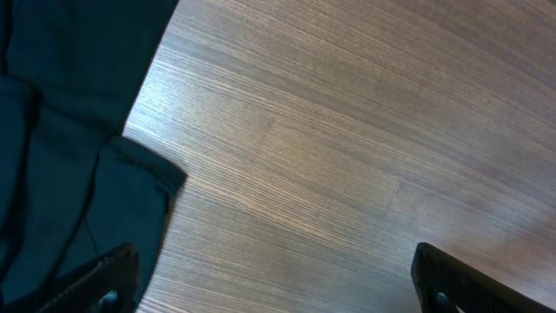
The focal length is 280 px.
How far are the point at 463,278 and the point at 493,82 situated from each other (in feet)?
1.186

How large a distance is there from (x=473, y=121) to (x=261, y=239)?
0.286 metres

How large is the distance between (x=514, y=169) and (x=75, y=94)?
1.632ft

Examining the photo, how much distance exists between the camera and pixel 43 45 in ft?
0.842

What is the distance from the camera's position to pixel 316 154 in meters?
0.308

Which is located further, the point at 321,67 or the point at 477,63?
the point at 477,63

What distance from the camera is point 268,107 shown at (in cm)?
29.8

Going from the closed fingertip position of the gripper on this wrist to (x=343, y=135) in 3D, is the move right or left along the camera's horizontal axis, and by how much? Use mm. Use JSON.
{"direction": "right", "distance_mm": 73}

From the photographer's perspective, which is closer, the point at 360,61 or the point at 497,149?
the point at 360,61

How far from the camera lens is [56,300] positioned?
0.200 ft

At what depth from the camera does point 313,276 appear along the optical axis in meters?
0.313

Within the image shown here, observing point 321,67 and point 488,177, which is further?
point 488,177

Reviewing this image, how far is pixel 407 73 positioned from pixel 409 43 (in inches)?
1.33

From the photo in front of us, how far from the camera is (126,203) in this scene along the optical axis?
0.878 ft

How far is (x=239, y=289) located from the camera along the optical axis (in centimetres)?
30.1

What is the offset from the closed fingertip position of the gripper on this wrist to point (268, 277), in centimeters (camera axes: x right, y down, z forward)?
(-1.0, 9.7, 21.0)

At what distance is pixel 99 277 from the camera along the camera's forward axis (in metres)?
0.074

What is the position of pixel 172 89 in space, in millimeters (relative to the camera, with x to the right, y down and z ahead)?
(-107, -68, 284)

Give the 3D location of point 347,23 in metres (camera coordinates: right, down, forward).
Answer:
(0.075, -0.146, 0.308)

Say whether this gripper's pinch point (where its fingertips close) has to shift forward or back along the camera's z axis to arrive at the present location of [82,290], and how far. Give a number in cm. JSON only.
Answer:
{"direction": "back", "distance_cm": 2.7}

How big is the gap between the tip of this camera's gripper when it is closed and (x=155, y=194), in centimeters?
20.4

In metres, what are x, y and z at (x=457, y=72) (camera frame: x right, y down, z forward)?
(0.211, -0.100, 0.329)

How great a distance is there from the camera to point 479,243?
34.2 cm

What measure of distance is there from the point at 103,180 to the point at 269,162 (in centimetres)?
16.0

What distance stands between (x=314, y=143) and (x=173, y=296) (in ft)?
0.719
